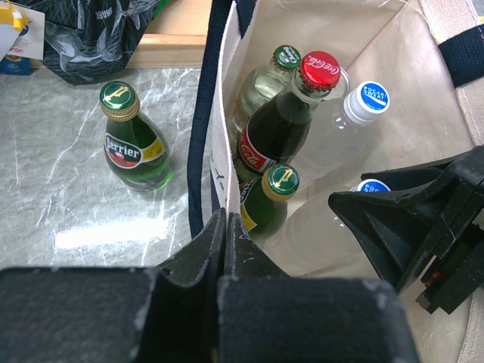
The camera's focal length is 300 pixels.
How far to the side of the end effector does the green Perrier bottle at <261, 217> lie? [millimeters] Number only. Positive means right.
24

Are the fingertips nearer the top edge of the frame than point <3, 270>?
yes

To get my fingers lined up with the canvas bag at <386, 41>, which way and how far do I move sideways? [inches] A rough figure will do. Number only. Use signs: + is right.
6

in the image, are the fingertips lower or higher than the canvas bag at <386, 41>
lower

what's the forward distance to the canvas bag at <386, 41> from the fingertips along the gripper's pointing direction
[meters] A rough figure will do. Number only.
0.20

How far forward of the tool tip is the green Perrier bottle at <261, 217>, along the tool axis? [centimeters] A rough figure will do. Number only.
7

